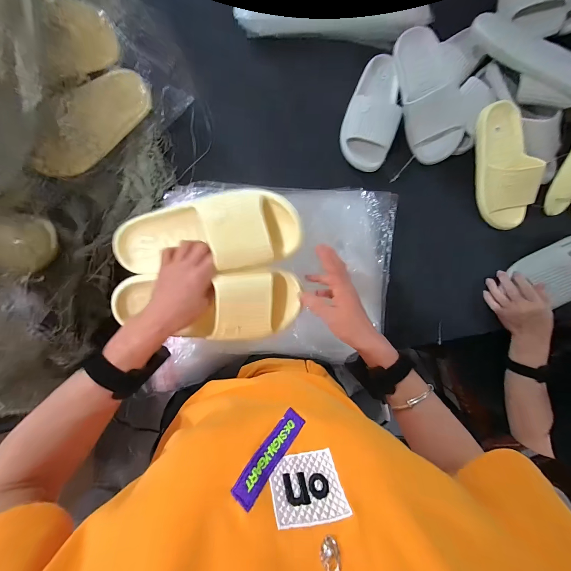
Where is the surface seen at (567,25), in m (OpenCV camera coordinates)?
(0.606, -0.557, 0.581)

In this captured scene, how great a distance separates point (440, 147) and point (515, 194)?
18.6 cm

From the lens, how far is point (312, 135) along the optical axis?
57.5 cm

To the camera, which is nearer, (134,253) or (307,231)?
(134,253)

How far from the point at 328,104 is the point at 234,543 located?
685mm

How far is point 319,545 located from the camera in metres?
0.139

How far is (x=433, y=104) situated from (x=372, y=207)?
0.937ft

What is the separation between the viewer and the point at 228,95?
53.5cm

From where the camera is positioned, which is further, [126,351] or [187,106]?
[187,106]

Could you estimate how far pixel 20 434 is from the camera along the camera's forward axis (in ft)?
0.821

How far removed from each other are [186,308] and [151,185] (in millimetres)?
335

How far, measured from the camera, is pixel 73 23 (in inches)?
15.44

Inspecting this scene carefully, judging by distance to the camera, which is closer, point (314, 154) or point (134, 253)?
point (134, 253)

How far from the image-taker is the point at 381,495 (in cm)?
15.0

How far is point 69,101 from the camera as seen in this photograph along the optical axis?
16.77 inches

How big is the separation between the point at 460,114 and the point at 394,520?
706mm

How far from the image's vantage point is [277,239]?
38.0 centimetres

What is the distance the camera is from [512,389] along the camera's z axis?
0.594m

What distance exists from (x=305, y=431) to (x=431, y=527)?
8.0cm

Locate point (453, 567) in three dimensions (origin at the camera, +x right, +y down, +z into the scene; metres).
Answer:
(0.078, 0.131, 0.126)

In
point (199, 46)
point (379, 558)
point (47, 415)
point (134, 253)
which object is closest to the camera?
point (379, 558)

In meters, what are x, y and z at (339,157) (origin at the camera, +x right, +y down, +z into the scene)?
(0.117, -0.275, 0.583)

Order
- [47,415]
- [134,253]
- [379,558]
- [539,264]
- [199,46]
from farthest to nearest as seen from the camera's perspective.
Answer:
1. [539,264]
2. [199,46]
3. [134,253]
4. [47,415]
5. [379,558]
